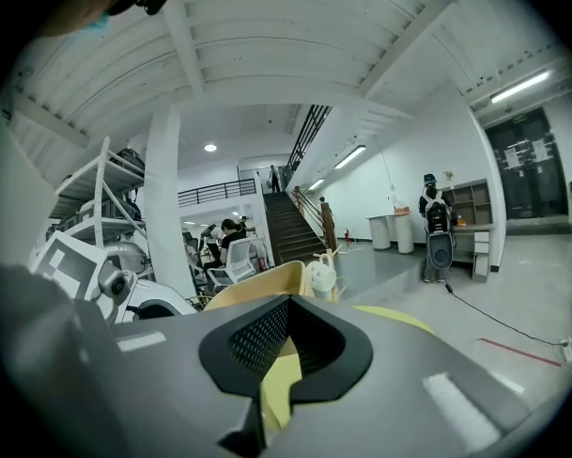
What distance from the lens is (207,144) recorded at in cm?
585.2

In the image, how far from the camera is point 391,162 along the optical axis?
91.95 inches

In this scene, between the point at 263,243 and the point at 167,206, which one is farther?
the point at 263,243

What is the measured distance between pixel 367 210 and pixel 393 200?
0.859 metres

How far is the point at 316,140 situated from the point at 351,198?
78.88 inches

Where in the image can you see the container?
(259, 282)

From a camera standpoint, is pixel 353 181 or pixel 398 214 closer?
pixel 398 214

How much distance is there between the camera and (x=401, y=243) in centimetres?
209.8

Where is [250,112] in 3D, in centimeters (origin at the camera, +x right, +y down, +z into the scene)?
(-150.9, -476.4, 480.2)

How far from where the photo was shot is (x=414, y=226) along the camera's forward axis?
6.967 feet

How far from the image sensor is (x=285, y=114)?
536.6cm

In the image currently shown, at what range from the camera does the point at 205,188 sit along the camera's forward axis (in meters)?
6.739

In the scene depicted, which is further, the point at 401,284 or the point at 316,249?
the point at 316,249

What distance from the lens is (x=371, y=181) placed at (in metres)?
3.033

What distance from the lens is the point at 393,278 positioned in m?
1.430

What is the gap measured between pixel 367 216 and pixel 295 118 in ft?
18.214

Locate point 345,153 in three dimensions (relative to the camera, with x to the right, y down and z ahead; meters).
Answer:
(1.575, -2.024, 3.376)

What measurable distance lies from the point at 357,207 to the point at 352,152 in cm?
160.7
